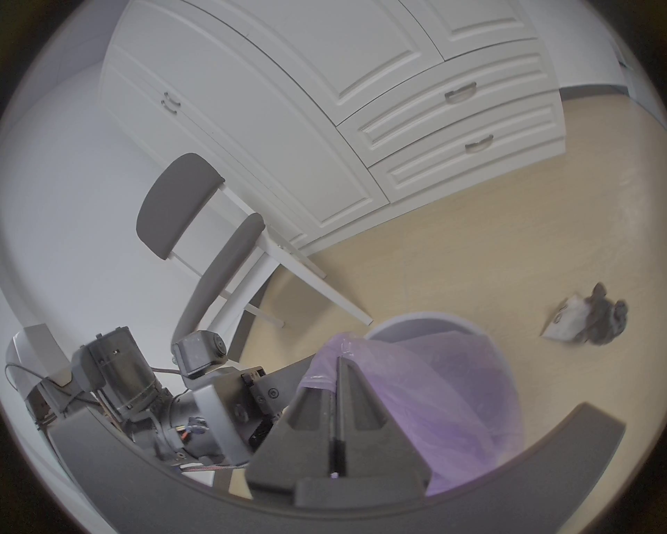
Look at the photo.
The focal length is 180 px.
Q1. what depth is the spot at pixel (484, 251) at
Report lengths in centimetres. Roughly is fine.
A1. It's roughly 41 centimetres from the lens.

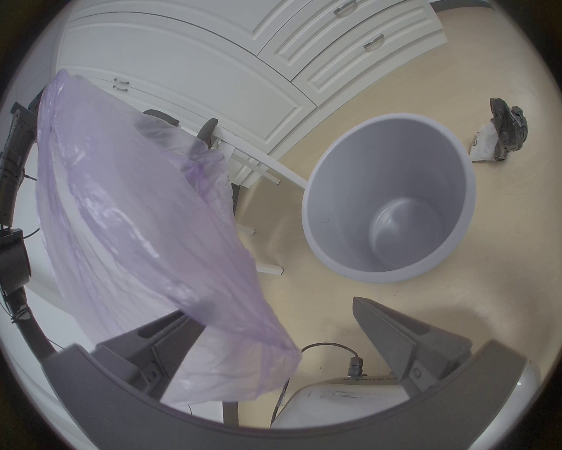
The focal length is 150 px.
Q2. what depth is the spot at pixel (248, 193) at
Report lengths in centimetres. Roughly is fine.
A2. It's roughly 118 centimetres from the lens.

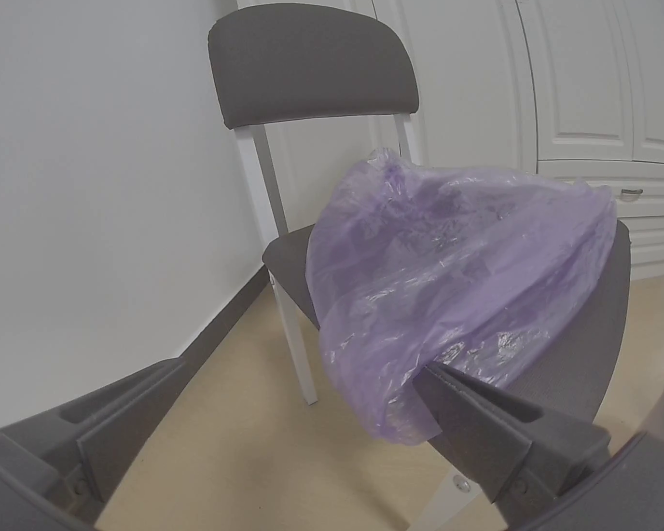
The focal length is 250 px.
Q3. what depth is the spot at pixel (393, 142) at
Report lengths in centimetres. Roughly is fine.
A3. It's roughly 64 centimetres from the lens.

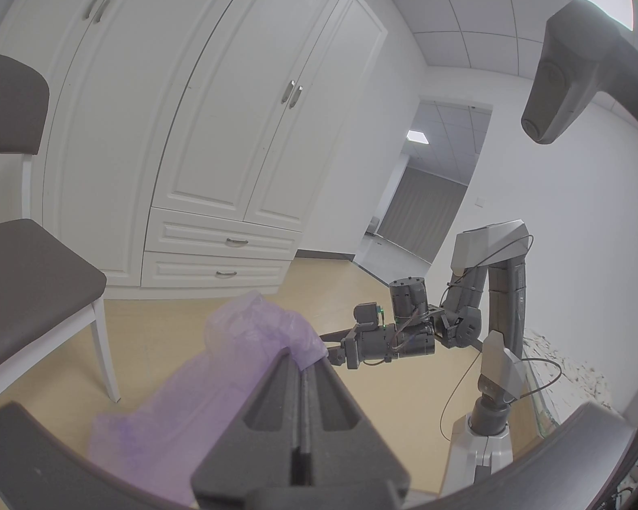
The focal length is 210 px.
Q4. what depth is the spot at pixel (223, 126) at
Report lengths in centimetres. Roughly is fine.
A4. It's roughly 64 centimetres from the lens.

